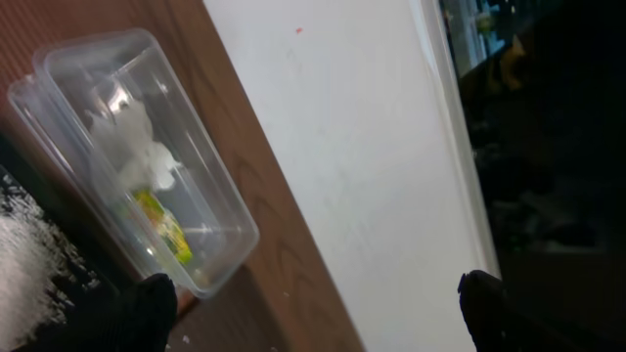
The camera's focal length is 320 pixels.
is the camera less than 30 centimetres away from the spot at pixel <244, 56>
No
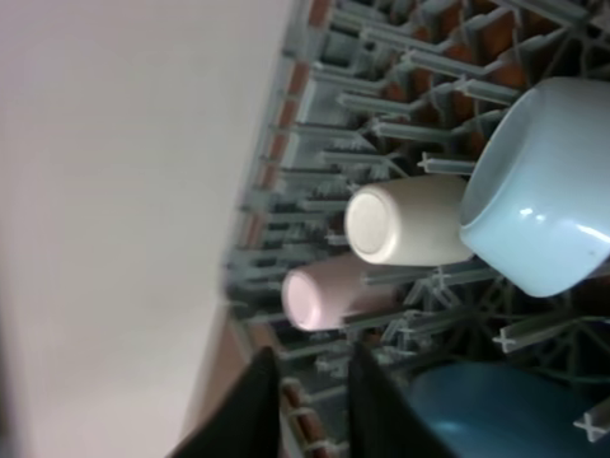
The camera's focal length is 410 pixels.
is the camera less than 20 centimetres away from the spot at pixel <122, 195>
No
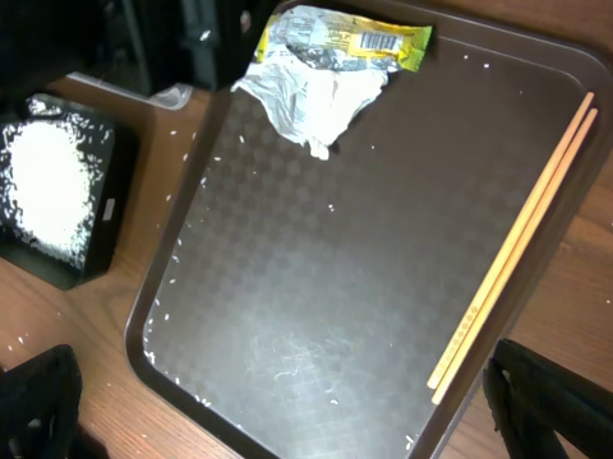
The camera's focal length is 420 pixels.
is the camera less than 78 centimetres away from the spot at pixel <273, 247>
Yes
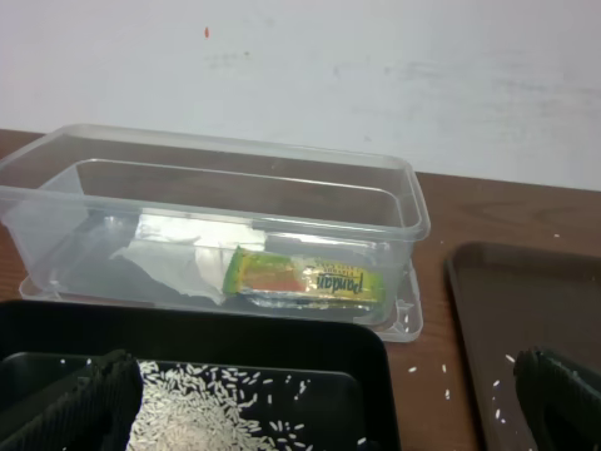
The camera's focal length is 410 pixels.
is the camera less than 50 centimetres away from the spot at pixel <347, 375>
Yes
